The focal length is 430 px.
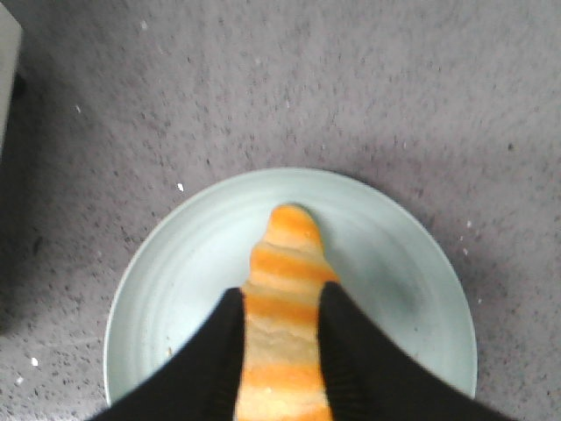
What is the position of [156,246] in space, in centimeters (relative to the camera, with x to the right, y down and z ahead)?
(-7.6, 2.7, 25.7)

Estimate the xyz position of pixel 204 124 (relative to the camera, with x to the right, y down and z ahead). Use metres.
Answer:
(-0.054, -0.053, 0.294)

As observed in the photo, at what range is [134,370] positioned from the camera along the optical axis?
0.247m

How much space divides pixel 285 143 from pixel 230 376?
217 mm

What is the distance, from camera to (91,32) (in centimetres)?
31.3

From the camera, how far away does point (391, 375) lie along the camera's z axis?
0.234 feet

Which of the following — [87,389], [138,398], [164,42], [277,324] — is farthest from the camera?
[164,42]

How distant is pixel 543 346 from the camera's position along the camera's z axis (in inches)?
10.61

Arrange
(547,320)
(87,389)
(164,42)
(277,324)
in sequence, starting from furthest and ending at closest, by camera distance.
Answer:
(164,42) → (547,320) → (87,389) → (277,324)

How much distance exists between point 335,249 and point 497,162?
0.431ft

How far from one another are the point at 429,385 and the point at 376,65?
0.281 m

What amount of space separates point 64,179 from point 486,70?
305 millimetres

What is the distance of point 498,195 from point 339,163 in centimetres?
11.0

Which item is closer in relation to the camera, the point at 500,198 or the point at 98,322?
the point at 98,322

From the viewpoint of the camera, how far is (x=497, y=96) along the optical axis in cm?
31.2

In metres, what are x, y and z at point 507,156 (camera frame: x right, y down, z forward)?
(0.155, -0.031, 0.300)

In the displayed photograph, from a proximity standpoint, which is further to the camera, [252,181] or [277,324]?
[252,181]

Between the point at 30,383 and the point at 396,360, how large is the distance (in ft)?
0.828

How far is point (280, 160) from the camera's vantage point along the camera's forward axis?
287mm

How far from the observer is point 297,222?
9.95 inches

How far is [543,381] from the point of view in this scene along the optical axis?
0.264 meters

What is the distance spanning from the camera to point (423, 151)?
0.976ft

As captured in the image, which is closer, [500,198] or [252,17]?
[500,198]
